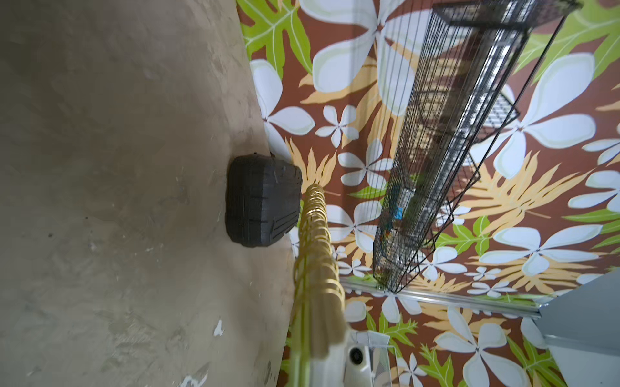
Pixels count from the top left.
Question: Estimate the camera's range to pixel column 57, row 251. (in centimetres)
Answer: 13.9 centimetres.

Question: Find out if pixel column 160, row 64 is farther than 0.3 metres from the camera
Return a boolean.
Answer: false

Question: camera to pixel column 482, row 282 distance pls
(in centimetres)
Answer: It's 73.4 centimetres away.

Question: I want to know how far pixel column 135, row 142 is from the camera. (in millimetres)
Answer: 178 millimetres or so.

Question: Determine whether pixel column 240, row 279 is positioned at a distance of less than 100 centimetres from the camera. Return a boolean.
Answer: true

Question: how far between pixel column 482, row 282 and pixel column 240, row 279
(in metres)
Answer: That's roughly 0.798 metres.

